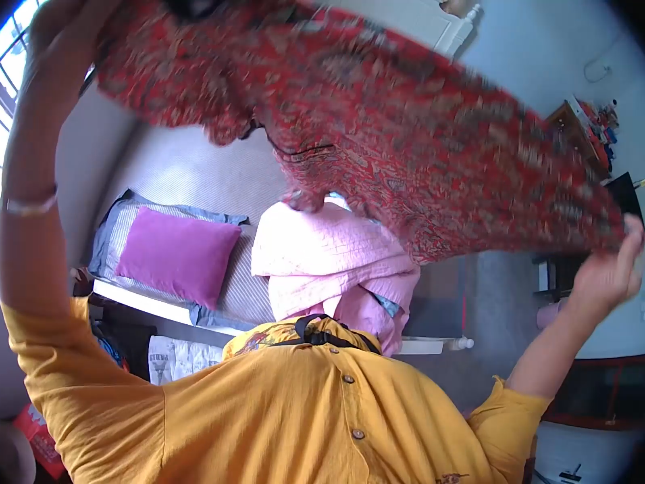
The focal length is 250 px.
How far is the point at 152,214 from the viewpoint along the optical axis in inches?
28.58

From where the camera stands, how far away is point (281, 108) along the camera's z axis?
21.8cm

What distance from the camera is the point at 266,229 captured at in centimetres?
79.0

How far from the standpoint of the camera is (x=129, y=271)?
63.3cm

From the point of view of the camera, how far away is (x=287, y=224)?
0.75 m

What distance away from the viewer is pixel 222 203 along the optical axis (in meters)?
0.94

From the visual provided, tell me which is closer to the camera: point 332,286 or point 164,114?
point 164,114

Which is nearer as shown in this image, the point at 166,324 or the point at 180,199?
the point at 180,199

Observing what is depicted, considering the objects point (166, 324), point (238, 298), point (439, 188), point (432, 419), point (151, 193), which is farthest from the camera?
point (166, 324)

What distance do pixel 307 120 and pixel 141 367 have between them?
1230mm

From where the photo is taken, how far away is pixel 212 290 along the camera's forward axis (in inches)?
27.30

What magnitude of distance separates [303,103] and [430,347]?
3.253 ft

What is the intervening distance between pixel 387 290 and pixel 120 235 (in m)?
1.00

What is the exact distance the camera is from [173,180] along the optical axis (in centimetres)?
95.5

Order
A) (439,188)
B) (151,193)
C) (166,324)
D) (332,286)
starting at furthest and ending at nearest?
(166,324) > (151,193) > (332,286) > (439,188)

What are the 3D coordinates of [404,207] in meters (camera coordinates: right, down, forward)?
(0.143, -0.060, 0.418)

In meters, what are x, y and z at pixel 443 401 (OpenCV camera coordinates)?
(0.149, 0.194, 0.232)

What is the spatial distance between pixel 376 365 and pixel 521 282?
6.416 feet

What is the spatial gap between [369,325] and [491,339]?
4.419 ft

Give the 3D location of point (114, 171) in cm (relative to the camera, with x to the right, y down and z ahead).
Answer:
(-96.9, -33.6, 82.8)

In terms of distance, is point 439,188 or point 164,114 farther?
point 439,188

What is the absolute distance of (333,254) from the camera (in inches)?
26.45

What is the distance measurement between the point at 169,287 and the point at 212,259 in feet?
0.56
